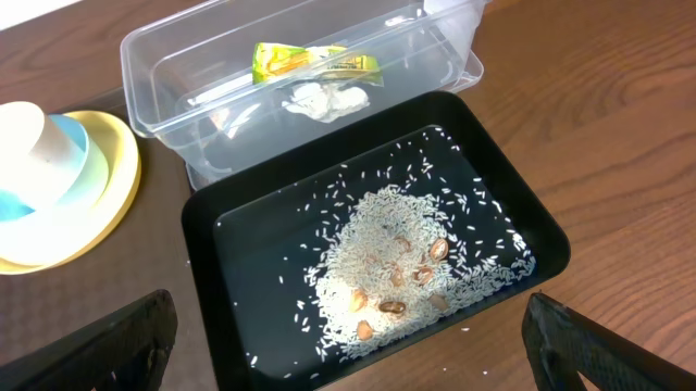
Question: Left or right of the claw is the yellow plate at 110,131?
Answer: Left for the yellow plate at 110,131.

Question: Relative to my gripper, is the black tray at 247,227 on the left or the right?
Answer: Left, no doubt.

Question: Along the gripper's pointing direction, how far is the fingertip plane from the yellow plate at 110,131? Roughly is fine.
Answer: 30 cm forward.

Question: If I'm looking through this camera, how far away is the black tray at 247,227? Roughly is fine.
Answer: 33 cm from the camera.

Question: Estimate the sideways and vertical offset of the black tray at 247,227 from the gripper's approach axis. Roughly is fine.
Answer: Move 9 cm left and 9 cm down.

